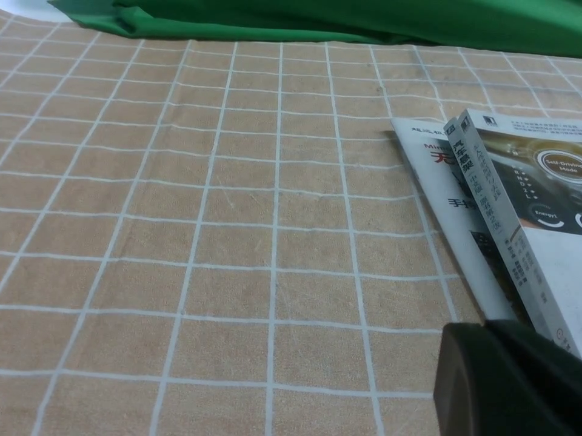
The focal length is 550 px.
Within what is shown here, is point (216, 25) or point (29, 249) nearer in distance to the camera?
point (29, 249)

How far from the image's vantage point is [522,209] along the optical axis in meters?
0.325

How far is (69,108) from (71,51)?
0.130m

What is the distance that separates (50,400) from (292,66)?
16.14 inches

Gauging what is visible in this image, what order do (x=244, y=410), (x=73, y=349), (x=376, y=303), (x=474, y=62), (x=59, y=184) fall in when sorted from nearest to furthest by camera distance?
(x=244, y=410), (x=73, y=349), (x=376, y=303), (x=59, y=184), (x=474, y=62)

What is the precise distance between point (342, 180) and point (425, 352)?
157 millimetres

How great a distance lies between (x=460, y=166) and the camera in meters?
0.398

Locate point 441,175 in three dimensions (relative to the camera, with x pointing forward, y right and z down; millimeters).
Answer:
(405, 110, -31)

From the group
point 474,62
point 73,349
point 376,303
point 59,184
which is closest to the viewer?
point 73,349

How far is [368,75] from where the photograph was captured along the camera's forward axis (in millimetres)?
551

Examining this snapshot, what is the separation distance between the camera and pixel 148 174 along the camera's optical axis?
397 mm

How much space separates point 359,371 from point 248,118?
266 millimetres

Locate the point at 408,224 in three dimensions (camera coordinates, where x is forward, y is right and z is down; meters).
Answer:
(0.364, 0.077, 0.004)

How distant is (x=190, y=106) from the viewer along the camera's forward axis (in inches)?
19.01

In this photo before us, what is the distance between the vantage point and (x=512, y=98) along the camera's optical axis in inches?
20.60

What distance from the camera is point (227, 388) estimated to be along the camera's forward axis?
258mm

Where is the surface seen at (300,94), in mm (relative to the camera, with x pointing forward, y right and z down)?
(512, 9, -116)

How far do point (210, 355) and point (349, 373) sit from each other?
0.069 m

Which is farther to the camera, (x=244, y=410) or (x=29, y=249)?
(x=29, y=249)

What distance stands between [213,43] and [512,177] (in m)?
0.374

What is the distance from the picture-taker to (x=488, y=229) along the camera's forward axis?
360mm

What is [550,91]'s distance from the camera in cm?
53.9

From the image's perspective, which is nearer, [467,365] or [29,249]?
[467,365]
